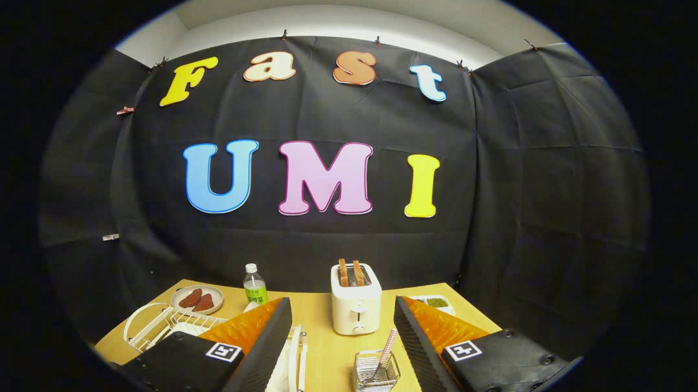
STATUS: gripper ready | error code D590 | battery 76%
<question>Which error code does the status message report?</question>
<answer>D590</answer>
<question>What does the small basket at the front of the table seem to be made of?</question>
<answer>Metal wire</answer>
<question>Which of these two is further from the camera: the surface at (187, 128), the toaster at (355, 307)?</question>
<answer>The surface at (187, 128).</answer>
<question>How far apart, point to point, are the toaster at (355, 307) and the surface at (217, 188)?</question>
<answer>About 67.5 cm.</answer>
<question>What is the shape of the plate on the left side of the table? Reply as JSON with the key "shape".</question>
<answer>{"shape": "round"}</answer>
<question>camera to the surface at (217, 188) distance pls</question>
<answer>About 70.0 cm.</answer>
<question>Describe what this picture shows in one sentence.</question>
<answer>A fisheye view from a gripper shows a yellowish table with a white toaster holding bread, a bottle, a plate of food and a wire basket, in front of a black curtain with colourful letters spelling "Fast UMI".</answer>
